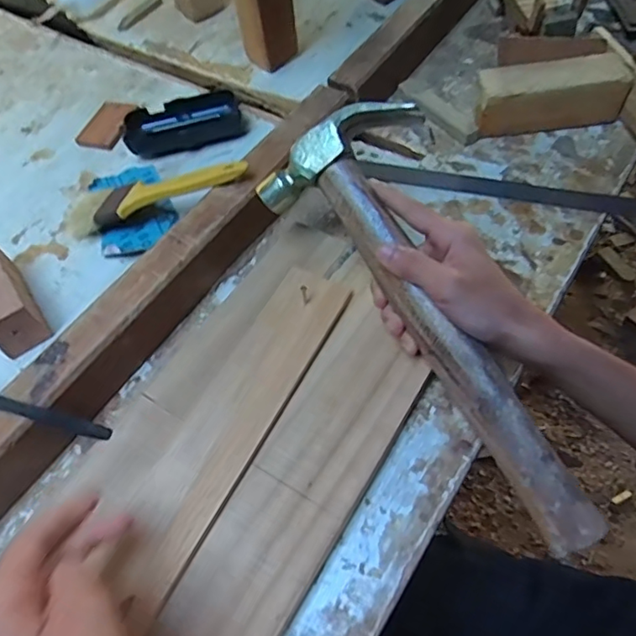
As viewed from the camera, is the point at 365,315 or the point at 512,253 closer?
the point at 365,315

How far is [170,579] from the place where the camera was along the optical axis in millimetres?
316

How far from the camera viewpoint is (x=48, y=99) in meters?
0.624

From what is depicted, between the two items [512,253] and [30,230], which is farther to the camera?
[30,230]

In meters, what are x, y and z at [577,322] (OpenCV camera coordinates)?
(0.587, 0.010, 1.249)

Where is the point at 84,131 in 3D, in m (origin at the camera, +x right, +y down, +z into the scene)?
(-0.236, -0.189, 0.579)

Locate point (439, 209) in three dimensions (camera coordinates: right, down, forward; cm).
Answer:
(10.4, -9.2, 47.3)

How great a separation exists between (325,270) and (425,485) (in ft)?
0.544

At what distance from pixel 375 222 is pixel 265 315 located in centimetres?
10.1

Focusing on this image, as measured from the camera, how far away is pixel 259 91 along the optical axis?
59.3 cm

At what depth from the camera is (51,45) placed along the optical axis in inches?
26.89

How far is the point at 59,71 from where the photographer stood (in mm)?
650

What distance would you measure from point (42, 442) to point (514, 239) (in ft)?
1.205

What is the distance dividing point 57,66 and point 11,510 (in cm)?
50.9

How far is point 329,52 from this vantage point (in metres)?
0.606

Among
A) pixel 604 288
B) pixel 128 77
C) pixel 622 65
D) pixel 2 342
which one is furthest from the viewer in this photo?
pixel 604 288

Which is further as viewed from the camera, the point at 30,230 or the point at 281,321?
the point at 30,230

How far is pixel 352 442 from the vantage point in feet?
1.156

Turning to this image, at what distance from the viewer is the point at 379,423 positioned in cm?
35.6

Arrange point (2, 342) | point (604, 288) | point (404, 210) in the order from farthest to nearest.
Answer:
point (604, 288) > point (2, 342) > point (404, 210)

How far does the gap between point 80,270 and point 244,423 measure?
0.221 m

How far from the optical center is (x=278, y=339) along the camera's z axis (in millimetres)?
388

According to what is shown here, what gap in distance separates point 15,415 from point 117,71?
1.436 feet
